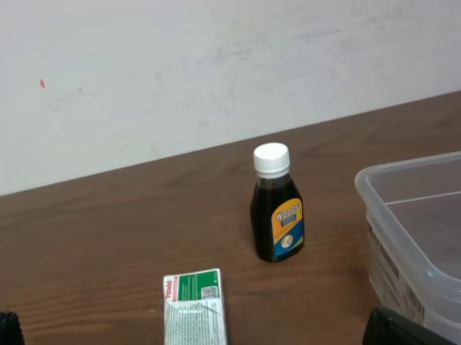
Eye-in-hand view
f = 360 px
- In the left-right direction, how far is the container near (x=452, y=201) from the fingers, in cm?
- right: 20.9 centimeters
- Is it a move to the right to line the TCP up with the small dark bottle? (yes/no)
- yes
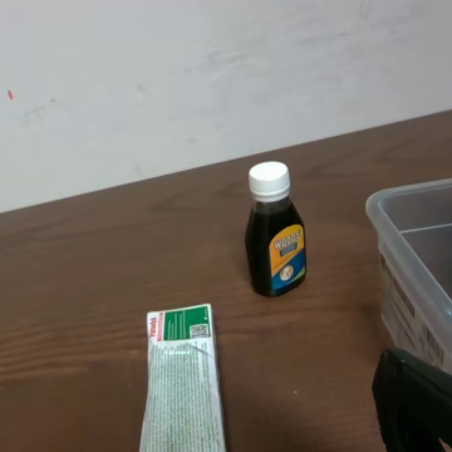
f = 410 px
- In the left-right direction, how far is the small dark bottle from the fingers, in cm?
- right: 8.1 centimeters
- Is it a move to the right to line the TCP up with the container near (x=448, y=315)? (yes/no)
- yes
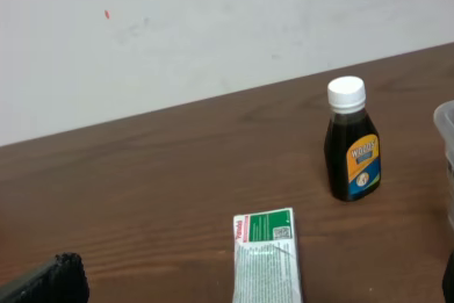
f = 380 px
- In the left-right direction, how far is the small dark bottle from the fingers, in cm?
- right: 8.1 centimeters
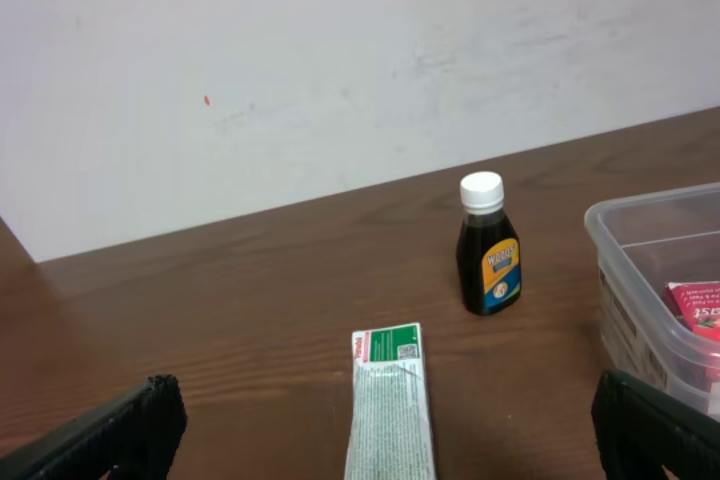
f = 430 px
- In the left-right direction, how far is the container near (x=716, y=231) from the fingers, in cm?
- right: 21.6 centimeters
